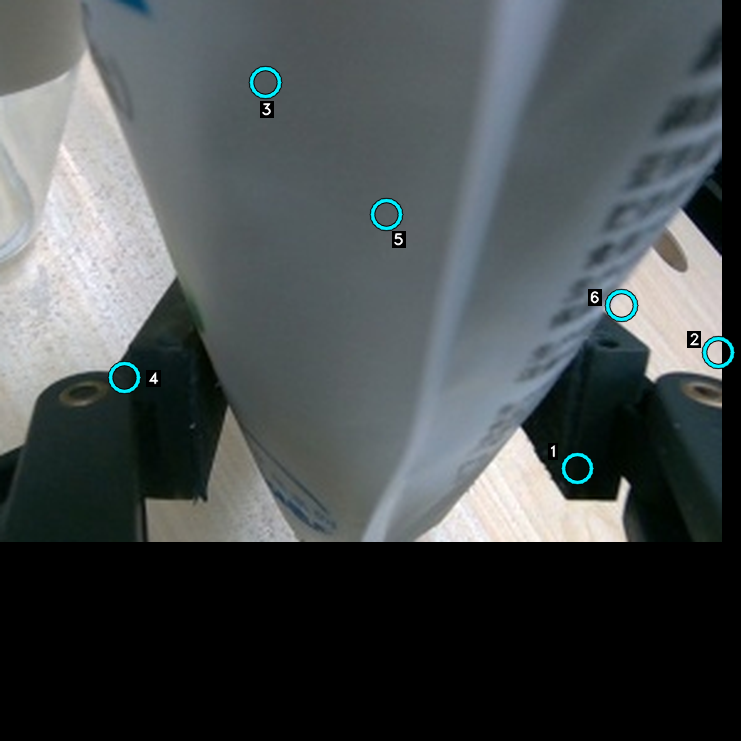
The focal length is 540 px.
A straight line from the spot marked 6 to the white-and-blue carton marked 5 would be 12.1 in long.
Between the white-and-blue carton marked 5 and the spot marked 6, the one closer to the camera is the white-and-blue carton marked 5.
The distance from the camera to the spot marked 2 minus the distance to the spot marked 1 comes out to 11.0 in.
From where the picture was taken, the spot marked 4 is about 2.7 in away.
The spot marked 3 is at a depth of 1.5 in.
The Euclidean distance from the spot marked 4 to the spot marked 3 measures 1.9 in.
